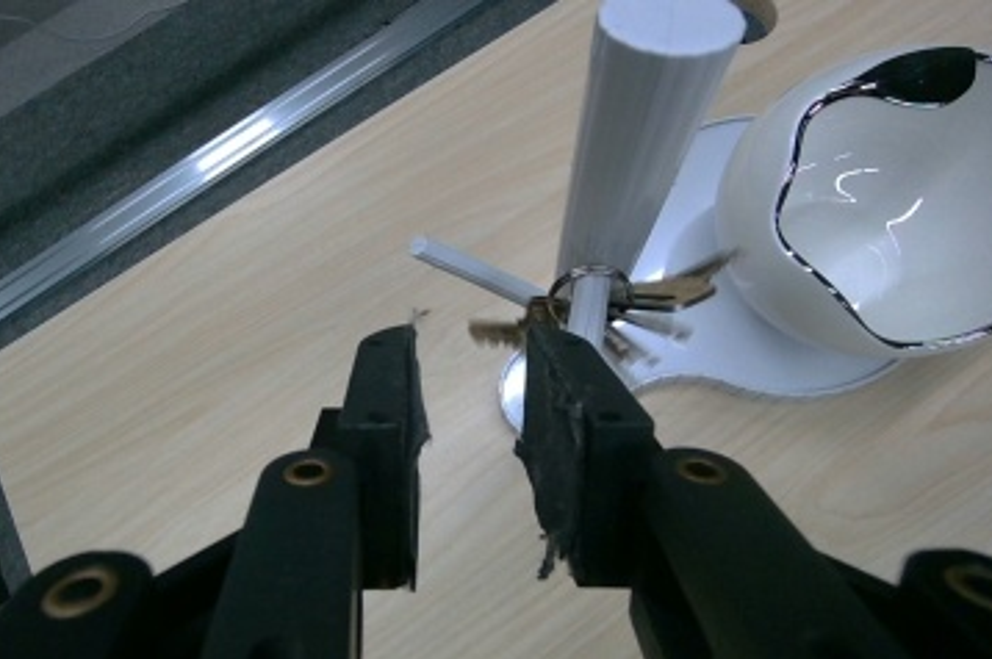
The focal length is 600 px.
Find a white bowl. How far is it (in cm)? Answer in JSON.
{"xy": [865, 197], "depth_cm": 31.2}
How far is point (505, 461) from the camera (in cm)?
32.5
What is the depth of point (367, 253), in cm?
37.7
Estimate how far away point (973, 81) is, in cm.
25.6
